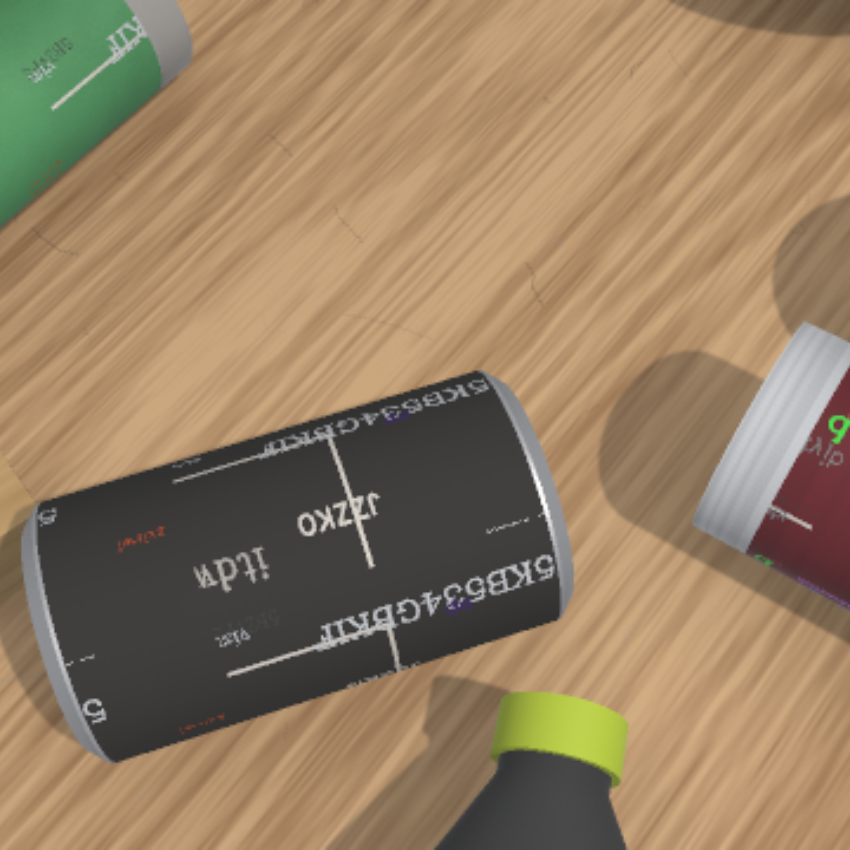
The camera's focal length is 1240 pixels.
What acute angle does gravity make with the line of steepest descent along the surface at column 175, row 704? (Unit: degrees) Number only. 23
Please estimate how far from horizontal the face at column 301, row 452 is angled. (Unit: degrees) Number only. 25
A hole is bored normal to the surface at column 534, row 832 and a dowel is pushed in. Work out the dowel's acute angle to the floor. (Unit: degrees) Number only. 62
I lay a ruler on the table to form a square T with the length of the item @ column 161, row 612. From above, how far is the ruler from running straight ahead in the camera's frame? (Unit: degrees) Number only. 18
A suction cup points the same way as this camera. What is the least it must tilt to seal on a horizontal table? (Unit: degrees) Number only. 29
